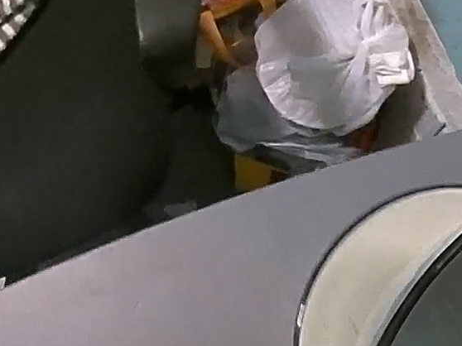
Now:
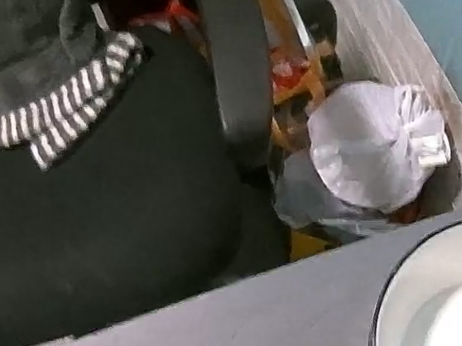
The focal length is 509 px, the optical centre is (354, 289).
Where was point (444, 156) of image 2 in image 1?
[406, 75]
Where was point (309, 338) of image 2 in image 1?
[228, 305]
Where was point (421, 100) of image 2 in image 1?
[382, 13]
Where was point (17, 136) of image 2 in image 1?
out of view
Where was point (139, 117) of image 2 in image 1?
[61, 33]
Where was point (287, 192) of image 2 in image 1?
[230, 112]
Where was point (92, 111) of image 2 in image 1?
[11, 29]
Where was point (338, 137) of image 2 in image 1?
[288, 52]
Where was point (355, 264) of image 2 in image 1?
[288, 208]
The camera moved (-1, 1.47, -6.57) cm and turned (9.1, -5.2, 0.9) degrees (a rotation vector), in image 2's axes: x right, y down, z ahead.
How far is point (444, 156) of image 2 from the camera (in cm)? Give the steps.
Same point in image 1: (406, 75)
Lens distortion: too large to triangulate
Estimated depth ≈ 64.7 cm
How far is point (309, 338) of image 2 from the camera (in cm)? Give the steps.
Same point in image 1: (228, 305)
Lens distortion: small
Corrected for the turn = (228, 305) rotated by (-9.1, 5.2, -0.9) degrees = (275, 388)
Parallax in y = 388 − 338 = 50 px
Pixels from centre = 388 − 289 = 99 px
Depth = (focal length × move down − pixels from centre × move ahead) / parallax = (509 × 1.47 − 99 × (-6.57)) / 50 = (748.23 − (-650.43)) / 50 = 1398.66 / 50 = 28.0 cm
